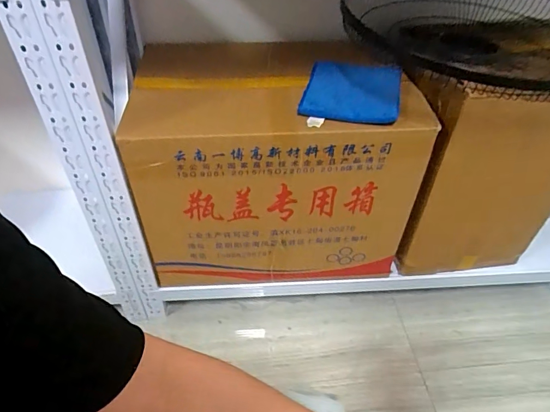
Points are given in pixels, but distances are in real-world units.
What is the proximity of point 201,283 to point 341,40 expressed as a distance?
2.356 feet

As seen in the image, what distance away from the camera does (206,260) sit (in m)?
0.972

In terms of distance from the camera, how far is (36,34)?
580 mm

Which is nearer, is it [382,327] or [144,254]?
[144,254]

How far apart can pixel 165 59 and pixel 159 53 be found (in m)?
0.022

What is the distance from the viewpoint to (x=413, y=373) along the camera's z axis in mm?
1052

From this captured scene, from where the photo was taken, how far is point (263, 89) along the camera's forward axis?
87.7cm

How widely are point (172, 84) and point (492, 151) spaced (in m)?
0.657

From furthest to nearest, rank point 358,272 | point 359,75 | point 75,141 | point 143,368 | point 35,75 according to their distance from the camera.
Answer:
point 358,272
point 359,75
point 75,141
point 35,75
point 143,368

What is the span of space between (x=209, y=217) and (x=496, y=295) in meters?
0.901

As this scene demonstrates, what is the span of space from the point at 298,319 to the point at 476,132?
671 mm

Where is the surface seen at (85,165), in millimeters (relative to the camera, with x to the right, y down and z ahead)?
(-357, -76, 753)

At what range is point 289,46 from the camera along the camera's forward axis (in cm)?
103.8

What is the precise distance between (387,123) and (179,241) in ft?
1.680

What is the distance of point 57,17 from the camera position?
0.570 meters

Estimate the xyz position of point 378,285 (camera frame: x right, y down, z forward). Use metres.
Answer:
(0.273, 0.210, 1.100)

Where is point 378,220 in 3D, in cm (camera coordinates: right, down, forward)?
(23.0, 3.3, 91.7)

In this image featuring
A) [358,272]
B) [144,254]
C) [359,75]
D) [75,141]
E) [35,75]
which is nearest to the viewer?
[35,75]

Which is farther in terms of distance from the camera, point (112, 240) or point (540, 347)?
point (540, 347)

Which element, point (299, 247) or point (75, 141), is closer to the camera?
point (75, 141)

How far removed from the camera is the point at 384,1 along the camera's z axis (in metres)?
0.890

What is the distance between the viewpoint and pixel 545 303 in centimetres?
121.9

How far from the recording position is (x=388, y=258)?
1.035 metres
